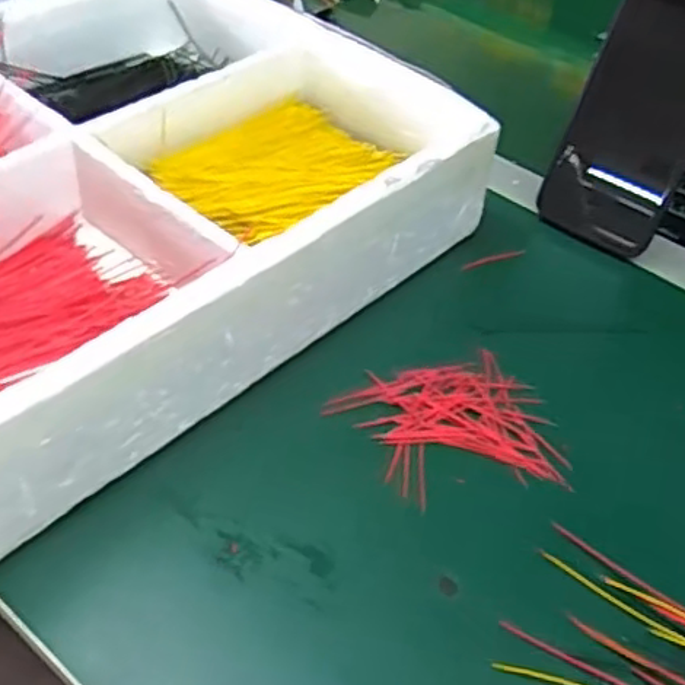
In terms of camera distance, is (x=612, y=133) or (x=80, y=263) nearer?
(x=80, y=263)

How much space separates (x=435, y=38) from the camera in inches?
39.88

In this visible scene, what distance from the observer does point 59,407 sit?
33.4 centimetres

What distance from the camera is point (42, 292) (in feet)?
1.443

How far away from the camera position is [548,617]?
1.141 feet

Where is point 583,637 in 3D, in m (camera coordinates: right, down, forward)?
(0.102, 0.125, 0.342)

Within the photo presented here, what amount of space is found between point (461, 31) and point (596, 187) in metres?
0.558

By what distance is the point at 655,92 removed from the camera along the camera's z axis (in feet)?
1.629

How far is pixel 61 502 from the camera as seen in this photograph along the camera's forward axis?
367 millimetres

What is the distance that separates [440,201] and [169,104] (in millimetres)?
171

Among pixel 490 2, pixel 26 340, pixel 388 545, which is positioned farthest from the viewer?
pixel 490 2

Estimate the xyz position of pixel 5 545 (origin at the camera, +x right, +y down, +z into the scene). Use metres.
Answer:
(-0.143, 0.086, 0.353)

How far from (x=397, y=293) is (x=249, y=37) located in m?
0.229

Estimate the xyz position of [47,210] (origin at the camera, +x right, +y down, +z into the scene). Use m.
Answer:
(-0.163, -0.073, 0.467)

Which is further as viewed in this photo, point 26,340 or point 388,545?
point 26,340

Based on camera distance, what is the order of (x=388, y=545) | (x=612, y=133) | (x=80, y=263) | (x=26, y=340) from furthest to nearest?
(x=612, y=133) > (x=80, y=263) > (x=26, y=340) > (x=388, y=545)

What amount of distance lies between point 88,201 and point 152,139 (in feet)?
0.178

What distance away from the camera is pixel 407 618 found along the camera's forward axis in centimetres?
35.0

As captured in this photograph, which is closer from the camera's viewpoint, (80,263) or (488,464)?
(488,464)

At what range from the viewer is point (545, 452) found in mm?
408

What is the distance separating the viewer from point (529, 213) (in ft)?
1.825

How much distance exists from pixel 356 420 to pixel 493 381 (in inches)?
3.17

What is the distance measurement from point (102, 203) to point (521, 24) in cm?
84.8
